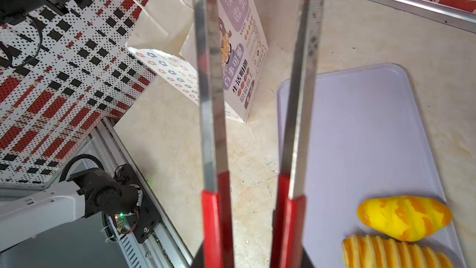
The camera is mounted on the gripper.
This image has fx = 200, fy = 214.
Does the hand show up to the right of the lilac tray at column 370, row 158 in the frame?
no
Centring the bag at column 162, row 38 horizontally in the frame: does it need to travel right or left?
right
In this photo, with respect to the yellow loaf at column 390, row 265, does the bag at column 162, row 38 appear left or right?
left
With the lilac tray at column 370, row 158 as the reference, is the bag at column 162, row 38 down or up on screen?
up
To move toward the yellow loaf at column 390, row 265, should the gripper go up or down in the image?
down
